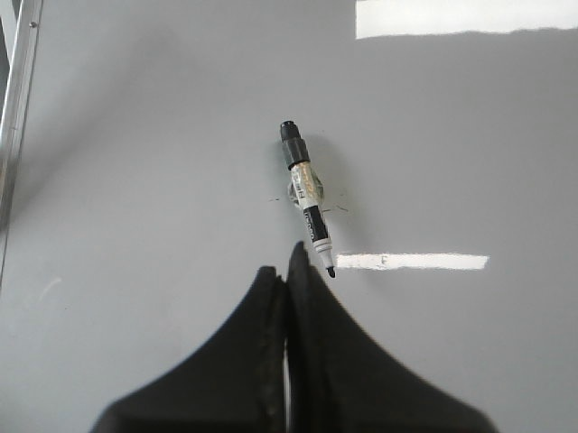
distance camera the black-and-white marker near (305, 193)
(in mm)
Close to 358 millimeters.
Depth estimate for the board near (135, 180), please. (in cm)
Approximately 39.4 centimeters.
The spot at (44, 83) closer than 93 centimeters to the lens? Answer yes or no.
Yes.
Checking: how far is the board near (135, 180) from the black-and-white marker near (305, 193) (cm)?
Roughly 15.4 centimeters.
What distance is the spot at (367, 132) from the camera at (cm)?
The camera is 39.7 centimeters from the spot at (367, 132).
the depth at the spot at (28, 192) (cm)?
Roughly 39.4 centimeters.
